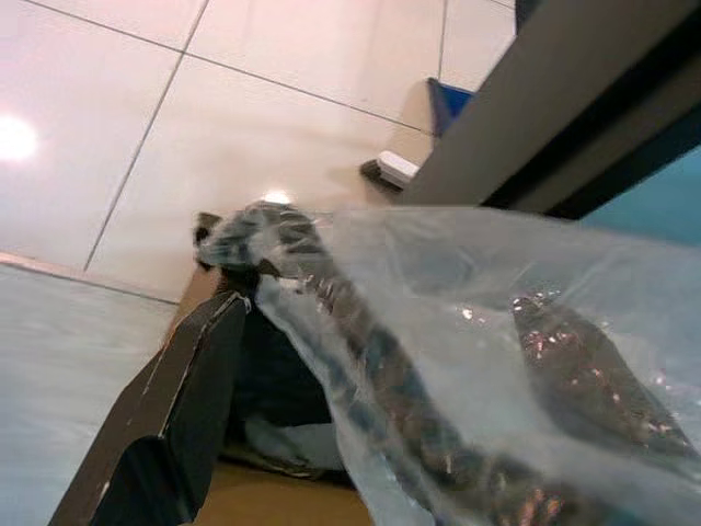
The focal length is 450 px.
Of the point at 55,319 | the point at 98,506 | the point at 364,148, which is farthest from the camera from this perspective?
the point at 364,148

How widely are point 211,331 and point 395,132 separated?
96.7 cm

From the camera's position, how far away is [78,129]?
82.4 centimetres

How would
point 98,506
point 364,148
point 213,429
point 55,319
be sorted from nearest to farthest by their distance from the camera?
point 98,506 → point 213,429 → point 55,319 → point 364,148

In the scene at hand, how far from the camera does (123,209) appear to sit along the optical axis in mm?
789

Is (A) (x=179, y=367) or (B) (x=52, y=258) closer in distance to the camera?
(A) (x=179, y=367)

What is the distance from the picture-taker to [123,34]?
92.5 centimetres

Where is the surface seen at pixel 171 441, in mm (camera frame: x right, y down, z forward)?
(-30, 28, 71)

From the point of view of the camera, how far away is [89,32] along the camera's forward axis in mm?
907

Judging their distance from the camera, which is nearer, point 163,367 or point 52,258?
point 163,367

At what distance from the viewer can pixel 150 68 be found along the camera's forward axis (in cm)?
91.0

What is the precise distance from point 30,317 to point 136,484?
2.536ft

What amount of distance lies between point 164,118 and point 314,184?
0.32m

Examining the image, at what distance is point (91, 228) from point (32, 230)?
0.285 ft

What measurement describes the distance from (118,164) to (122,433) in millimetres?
877

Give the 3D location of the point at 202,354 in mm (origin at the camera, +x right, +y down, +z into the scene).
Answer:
(-30, 17, 84)

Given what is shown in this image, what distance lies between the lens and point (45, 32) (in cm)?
88.1

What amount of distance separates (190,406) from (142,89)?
98.0 cm

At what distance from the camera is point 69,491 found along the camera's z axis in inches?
2.55

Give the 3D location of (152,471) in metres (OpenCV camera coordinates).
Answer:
(-0.033, 0.033, 0.072)

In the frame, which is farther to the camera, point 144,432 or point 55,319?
point 55,319

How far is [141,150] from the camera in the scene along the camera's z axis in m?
0.84

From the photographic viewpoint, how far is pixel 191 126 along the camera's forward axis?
2.898ft
